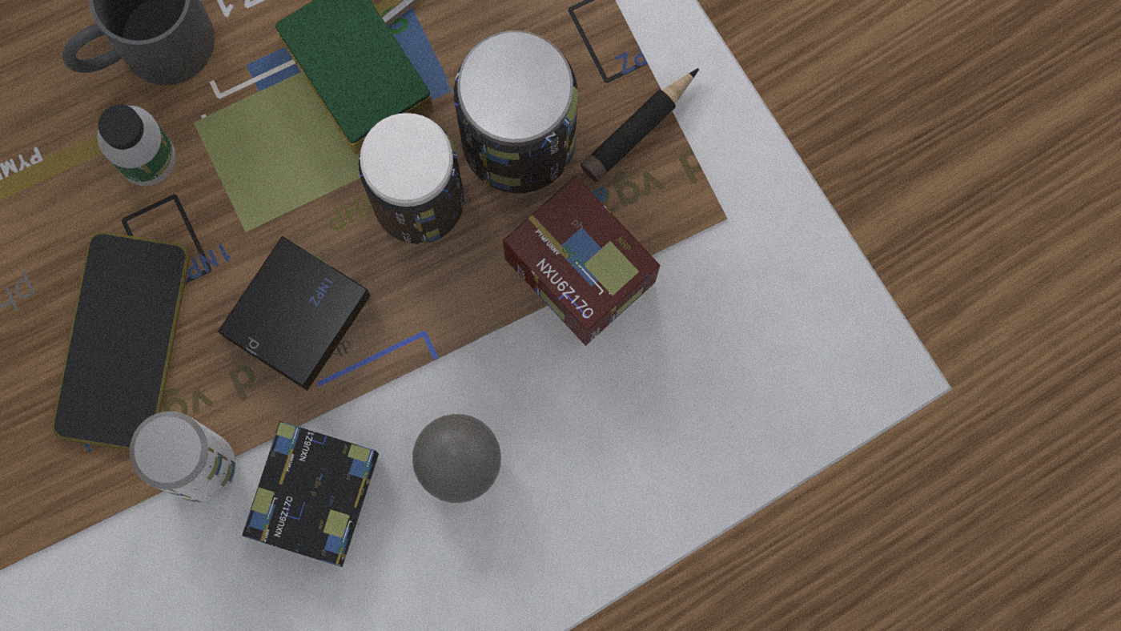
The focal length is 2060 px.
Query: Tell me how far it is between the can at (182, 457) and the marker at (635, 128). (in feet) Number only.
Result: 1.4
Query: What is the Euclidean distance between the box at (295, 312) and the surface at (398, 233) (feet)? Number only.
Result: 0.3
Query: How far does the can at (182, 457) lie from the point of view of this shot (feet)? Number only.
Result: 4.6
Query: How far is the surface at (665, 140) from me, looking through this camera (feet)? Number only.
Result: 5.1
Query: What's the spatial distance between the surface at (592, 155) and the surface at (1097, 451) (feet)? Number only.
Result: 3.3
